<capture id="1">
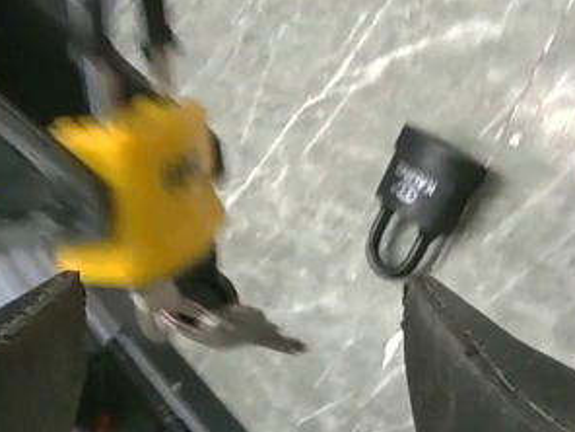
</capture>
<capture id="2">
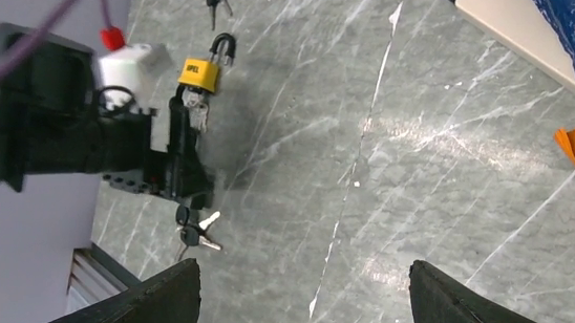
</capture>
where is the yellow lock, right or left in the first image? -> Left
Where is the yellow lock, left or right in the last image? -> Left
